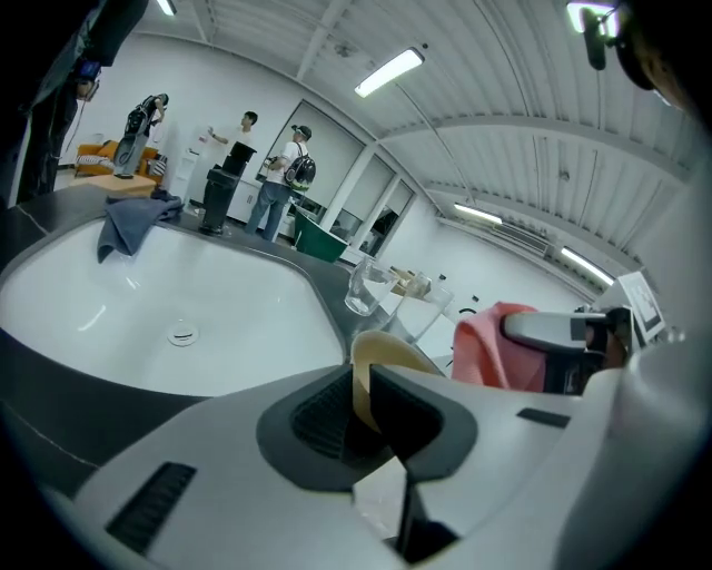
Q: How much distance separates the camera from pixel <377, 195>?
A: Around 149.2 in.
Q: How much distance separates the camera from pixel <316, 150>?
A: Around 106.3 in.
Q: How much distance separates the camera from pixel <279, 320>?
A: Around 7.9 in.
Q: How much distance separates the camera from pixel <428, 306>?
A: Around 8.0 in.
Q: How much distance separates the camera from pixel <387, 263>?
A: Around 191.1 in.
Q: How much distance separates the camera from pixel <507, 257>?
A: Around 131.2 in.
